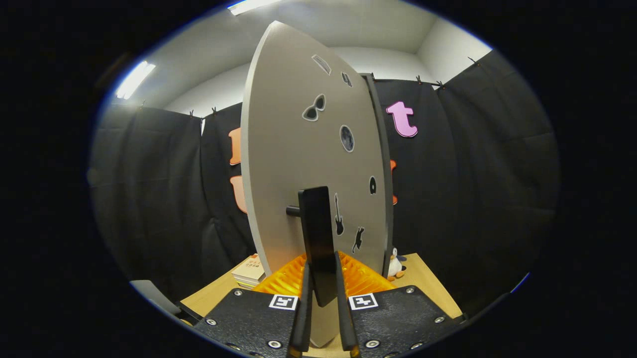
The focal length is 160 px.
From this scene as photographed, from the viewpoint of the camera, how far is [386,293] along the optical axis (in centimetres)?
5.8

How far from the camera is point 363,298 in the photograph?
5.6cm

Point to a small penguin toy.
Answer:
(395, 264)

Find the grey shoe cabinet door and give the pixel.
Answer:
(298, 149)
